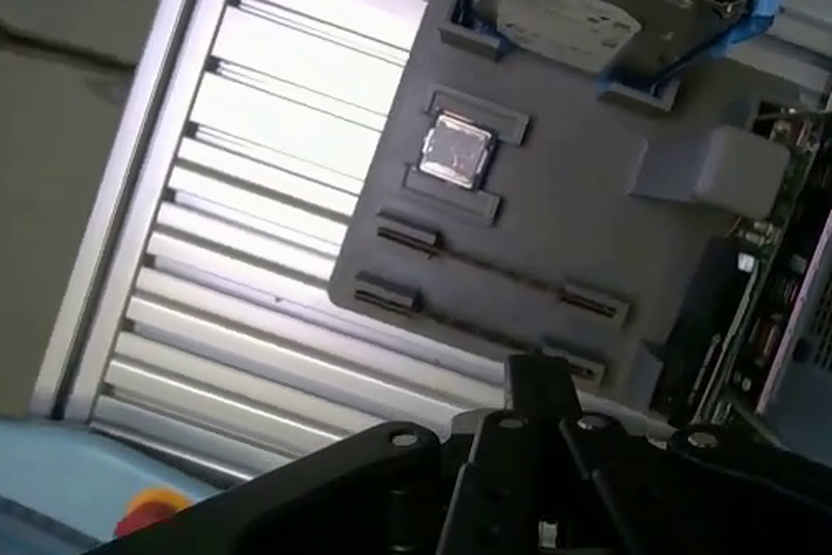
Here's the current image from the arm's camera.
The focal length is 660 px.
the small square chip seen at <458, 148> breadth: 3.6 cm
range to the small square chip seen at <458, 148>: 35.4 cm
